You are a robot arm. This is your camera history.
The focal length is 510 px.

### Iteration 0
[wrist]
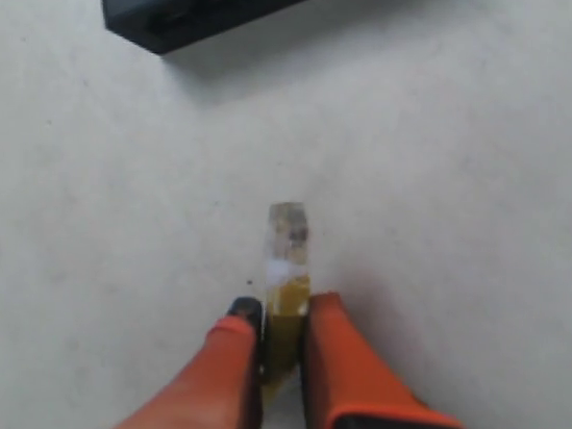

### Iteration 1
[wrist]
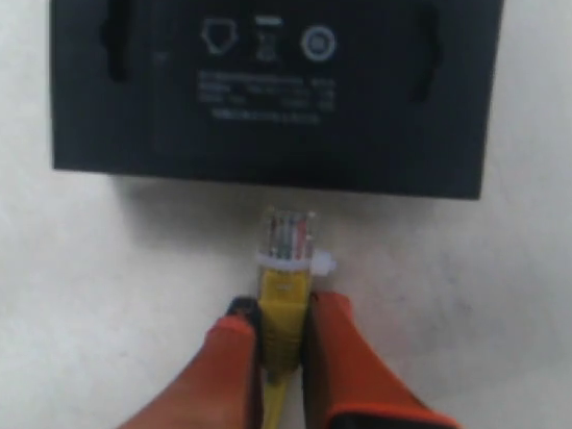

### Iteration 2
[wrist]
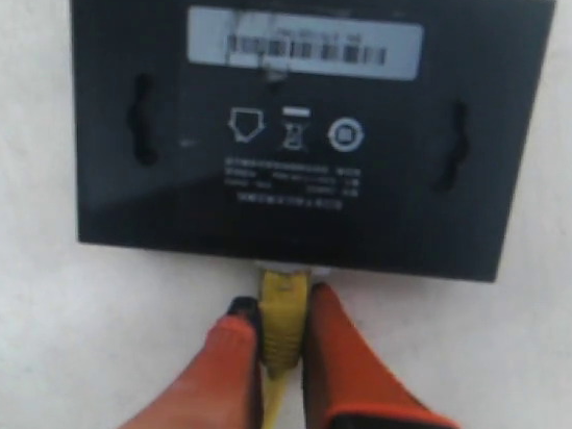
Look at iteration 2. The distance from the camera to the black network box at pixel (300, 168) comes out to 91 mm.
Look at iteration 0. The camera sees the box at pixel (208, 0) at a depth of 133 mm.
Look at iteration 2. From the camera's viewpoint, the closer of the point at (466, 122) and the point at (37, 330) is the point at (466, 122).
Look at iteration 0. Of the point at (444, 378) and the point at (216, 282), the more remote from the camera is the point at (216, 282).
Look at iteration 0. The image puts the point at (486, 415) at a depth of 120 mm.
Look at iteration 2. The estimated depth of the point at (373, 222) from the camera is 95 mm.
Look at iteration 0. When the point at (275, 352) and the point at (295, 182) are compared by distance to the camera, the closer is the point at (275, 352).
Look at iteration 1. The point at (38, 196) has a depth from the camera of 126 mm.
